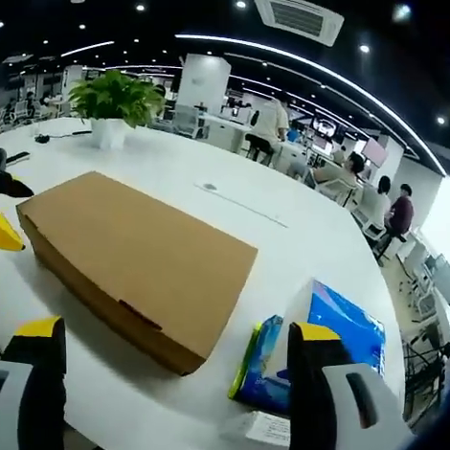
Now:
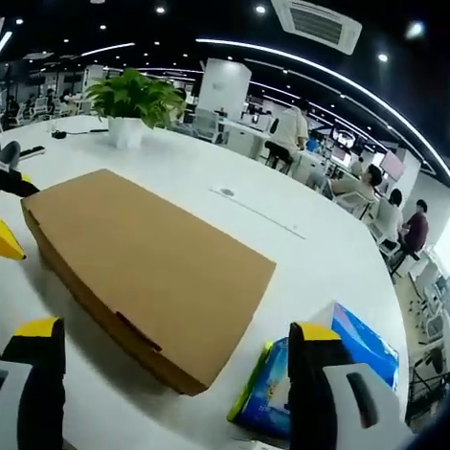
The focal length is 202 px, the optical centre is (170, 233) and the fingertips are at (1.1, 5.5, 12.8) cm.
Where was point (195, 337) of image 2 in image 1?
[190, 317]
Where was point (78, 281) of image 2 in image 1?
[81, 278]
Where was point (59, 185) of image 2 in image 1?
[53, 189]
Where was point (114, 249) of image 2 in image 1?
[111, 245]
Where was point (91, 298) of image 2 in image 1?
[93, 291]
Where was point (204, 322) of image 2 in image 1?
[196, 303]
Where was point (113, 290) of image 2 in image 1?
[115, 283]
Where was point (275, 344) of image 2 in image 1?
[263, 324]
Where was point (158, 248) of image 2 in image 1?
[151, 242]
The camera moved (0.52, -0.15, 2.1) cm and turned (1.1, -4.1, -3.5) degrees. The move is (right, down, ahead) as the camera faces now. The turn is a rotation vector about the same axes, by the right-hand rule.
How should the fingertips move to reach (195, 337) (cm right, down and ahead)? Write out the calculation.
Same point in image 1: (190, 317)
Lens distortion: too large to triangulate
Depth ~ 12.6 cm
Right of the camera ~ 1.7 cm
Down from the camera ~ 7.2 cm
Offset = (right, down, depth) - fingertips = (1.7, 7.2, 12.6) - (1.1, 5.5, 12.8) = (0.6, 1.7, -0.2) cm
Between the fingers? maybe
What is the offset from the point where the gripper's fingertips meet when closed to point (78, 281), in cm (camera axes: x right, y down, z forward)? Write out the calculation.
Same point in image 1: (81, 278)
Lens distortion: large, but it mostly cancels out here
Without the rotation = (81, 278) rotated by (-1.1, 4.1, 3.5) degrees = (95, 276)
Shift in x = 95 - 78 = 17 px
Pixels from centre = 95 - 170 = -75 px
Depth = (focal length * move right - pixels from centre * move ahead) / shift = (202 * 0.52 - (-75) * 2.1) / 17 = (105.04 - (-157.5)) / 17 = 262.54 / 17 = 15.4 cm
Right of the camera ~ -7.7 cm
Down from the camera ~ 4.1 cm
Offset = (right, down, depth) - fingertips = (-7.7, 4.1, 15.4) - (1.1, 5.5, 12.8) = (-8.8, -1.4, 2.6) cm
Between the fingers? no
